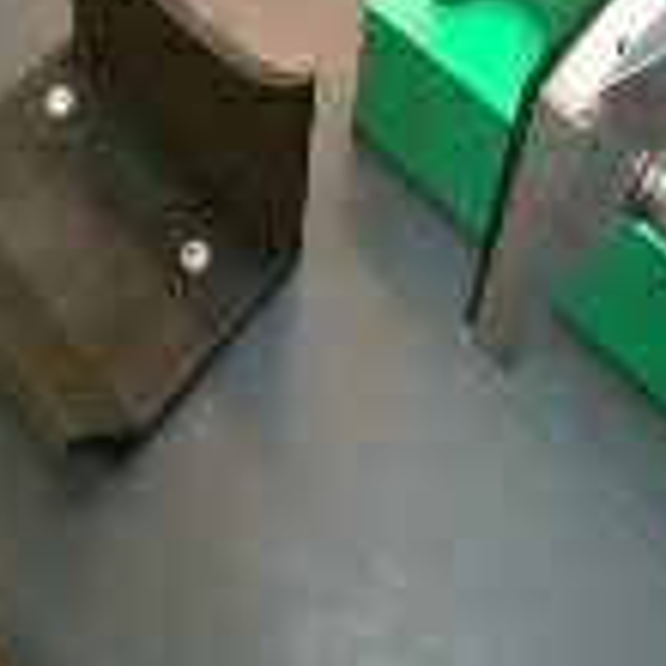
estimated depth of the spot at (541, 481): 32cm.
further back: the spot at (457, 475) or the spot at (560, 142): The spot at (457, 475).
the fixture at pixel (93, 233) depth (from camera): 33cm.
